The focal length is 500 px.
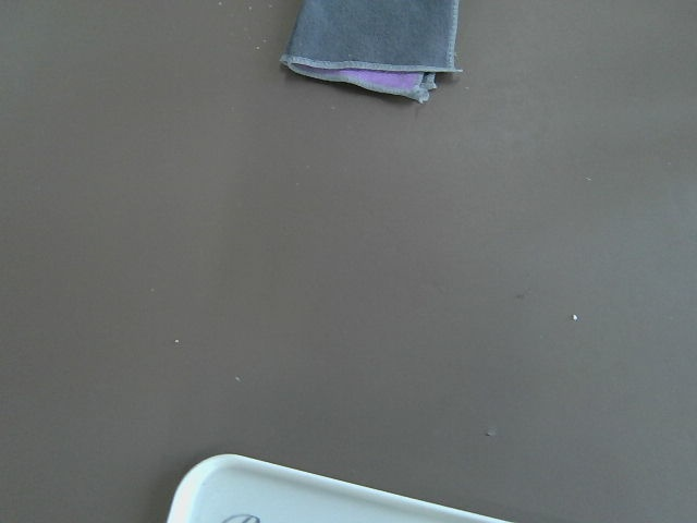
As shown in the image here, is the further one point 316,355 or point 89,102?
point 89,102

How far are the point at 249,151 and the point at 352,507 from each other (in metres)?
0.262

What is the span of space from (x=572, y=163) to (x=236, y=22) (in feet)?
0.955

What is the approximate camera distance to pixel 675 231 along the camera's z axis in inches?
13.87

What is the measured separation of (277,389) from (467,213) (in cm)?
18.4

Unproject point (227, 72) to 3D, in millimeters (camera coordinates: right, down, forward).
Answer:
(-99, -152, 408)

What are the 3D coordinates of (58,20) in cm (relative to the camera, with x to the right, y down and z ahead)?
(-25.1, -20.7, 43.2)

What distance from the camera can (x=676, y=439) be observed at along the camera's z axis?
0.320m

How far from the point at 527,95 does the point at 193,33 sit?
27.6cm

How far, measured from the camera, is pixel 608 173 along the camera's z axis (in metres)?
0.366

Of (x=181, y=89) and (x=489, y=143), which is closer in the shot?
(x=489, y=143)

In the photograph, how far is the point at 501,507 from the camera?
12.50 inches

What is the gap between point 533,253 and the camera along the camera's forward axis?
355 millimetres

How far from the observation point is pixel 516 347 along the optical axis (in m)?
0.341

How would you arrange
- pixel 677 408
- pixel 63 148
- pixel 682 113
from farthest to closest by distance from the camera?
pixel 63 148
pixel 682 113
pixel 677 408

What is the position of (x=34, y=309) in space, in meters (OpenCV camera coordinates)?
(-0.232, 0.037, 0.370)

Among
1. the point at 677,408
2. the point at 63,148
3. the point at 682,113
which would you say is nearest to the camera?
the point at 677,408

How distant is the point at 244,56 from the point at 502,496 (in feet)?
1.234

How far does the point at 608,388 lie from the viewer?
13.01 inches

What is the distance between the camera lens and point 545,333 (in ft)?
1.120

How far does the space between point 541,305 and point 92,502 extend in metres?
0.331

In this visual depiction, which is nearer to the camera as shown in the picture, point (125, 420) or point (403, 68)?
point (125, 420)

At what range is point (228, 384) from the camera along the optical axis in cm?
34.7
